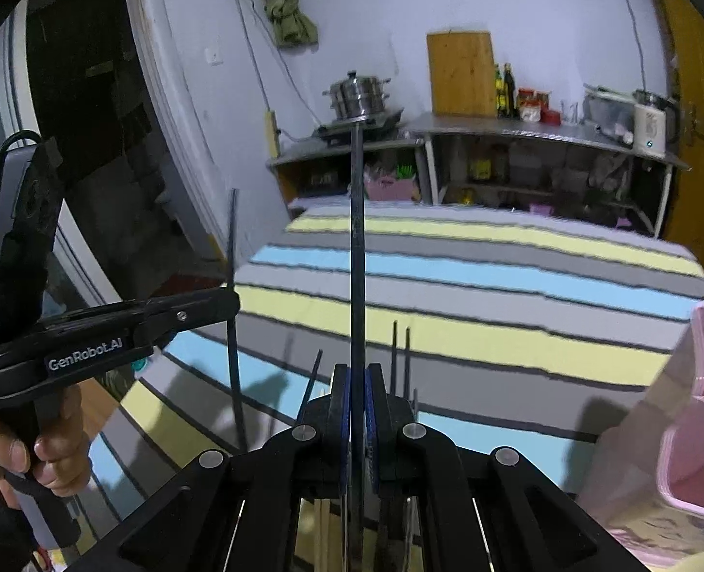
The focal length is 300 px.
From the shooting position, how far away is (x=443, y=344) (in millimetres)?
267

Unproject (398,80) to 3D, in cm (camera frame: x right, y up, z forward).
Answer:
(23.2, 104.1, 123.8)

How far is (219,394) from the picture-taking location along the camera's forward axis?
278 millimetres

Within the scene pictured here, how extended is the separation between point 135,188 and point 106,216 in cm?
44.9

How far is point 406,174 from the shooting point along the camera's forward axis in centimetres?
111.9

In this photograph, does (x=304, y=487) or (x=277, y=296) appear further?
(x=277, y=296)

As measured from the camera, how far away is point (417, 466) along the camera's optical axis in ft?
0.219

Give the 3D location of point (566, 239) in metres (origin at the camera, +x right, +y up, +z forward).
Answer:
(0.306, 0.069, 0.342)

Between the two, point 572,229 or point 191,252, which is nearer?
point 572,229

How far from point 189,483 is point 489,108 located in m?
1.484

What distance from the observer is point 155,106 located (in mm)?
917

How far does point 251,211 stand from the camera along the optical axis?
1294mm

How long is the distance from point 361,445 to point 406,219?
0.418 metres

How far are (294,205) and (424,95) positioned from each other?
0.873 meters

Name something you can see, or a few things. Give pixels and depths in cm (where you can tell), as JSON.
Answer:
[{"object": "desk", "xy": [501, 283], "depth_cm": 30.9}, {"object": "holder", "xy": [695, 409]}]

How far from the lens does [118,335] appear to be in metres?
0.085

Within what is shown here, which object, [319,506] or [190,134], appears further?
[190,134]

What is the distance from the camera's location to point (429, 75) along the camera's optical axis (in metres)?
1.160
